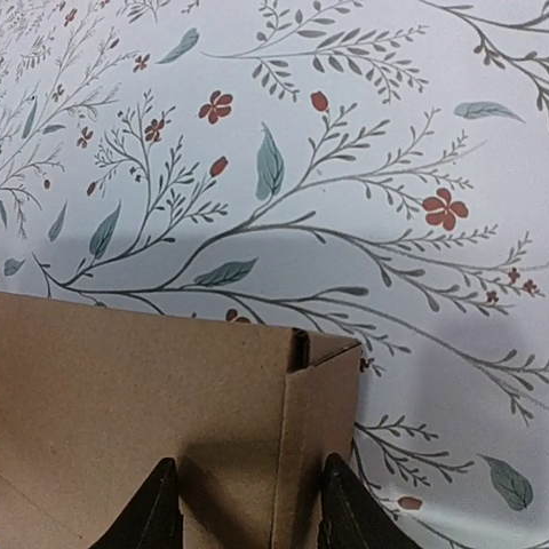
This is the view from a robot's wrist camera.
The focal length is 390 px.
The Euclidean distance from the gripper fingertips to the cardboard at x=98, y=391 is 53 millimeters.
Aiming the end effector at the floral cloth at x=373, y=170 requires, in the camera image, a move up.
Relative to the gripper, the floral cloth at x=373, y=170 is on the right.
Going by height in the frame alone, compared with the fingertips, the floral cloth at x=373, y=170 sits higher.
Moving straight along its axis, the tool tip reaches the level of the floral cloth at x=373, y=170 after 67 millimeters.
